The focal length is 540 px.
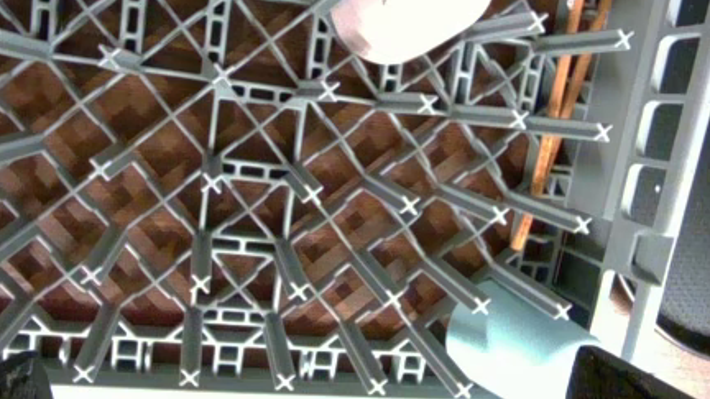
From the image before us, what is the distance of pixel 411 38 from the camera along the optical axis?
273 mm

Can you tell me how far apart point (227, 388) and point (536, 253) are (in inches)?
9.48

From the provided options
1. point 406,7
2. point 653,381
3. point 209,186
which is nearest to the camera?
point 653,381

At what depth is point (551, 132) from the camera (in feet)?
1.167

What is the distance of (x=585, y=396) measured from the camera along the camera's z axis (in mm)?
94

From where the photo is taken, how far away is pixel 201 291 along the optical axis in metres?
0.352

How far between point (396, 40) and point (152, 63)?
0.151 m

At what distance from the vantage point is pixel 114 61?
0.290 metres

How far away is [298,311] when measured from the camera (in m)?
0.376

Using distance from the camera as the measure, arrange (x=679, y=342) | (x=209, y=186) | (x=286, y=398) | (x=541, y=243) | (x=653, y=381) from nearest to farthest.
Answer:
(x=653, y=381) < (x=209, y=186) < (x=286, y=398) < (x=541, y=243) < (x=679, y=342)

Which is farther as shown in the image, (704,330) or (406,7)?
(704,330)

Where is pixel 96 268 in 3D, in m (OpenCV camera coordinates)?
(-0.144, 0.038, 0.286)

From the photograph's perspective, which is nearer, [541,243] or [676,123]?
[676,123]

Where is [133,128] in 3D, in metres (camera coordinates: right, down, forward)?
(-0.141, -0.045, 0.329)

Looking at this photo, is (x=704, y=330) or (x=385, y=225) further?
(x=704, y=330)

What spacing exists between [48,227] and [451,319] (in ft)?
0.910

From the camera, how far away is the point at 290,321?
376 millimetres

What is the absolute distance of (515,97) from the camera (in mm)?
375

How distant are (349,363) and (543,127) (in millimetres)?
212

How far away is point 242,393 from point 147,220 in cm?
13.2

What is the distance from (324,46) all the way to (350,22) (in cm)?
4.6

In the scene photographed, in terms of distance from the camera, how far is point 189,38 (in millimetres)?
317

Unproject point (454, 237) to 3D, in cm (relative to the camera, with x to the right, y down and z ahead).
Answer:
(7.0, 2.7, 38.9)
